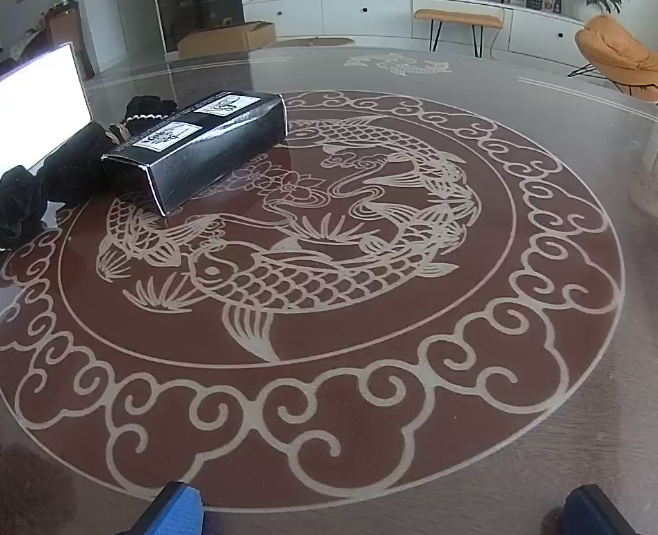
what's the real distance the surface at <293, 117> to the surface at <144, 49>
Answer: approximately 433.6 cm
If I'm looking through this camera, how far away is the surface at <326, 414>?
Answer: approximately 12.6 cm
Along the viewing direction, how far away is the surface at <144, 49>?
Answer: approximately 361.2 cm
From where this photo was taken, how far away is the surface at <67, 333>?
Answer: approximately 16.7 cm
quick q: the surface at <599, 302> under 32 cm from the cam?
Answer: yes
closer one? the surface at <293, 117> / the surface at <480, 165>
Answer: the surface at <480, 165>
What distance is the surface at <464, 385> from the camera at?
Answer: approximately 12.9 cm
